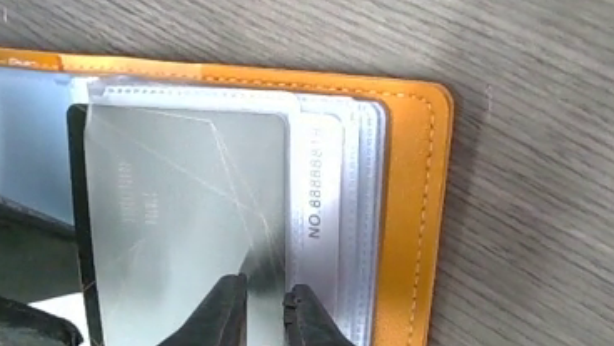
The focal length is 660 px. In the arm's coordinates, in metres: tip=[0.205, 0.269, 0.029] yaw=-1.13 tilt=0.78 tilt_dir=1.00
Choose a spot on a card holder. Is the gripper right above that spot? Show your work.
Card holder: at (417, 107)
Going straight down, the gripper lands at: (272, 289)
Gap right in the picture ≈ 0.030 m
Gap up in the picture ≈ 0.043 m
Picture right, in the arm's axes = (cos(yaw), sin(yaw)) = (cos(-1.13), sin(-1.13)) = (0.427, -0.904)
Picture up, in the arm's axes = (-sin(yaw), cos(yaw)) = (0.904, 0.427)
Move = gap right * picture right + gap up * picture up = 0.030 * (0.427, -0.904) + 0.043 * (0.904, 0.427) = (0.052, -0.009) m
Goal = tip + move = (0.205, 0.269) + (0.052, -0.009) = (0.257, 0.260) m
Distance to move = sqrt(0.052^2 + (-0.009)^2) = 0.053 m
Lined up (within 0.02 m)? 0.053 >= 0.02, so no
